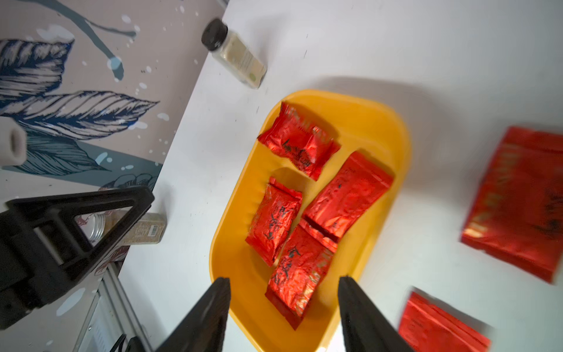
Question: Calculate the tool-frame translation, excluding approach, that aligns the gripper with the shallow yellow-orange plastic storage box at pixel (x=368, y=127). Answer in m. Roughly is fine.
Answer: Move 0.09 m right and 0.03 m up.

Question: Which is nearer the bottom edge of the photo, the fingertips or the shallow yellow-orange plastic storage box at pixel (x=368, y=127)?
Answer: The fingertips are nearer the bottom of the photo than the shallow yellow-orange plastic storage box at pixel (x=368, y=127).

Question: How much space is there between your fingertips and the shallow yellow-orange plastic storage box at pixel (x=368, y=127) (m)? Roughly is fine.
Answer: 0.18 m from the fingertips.

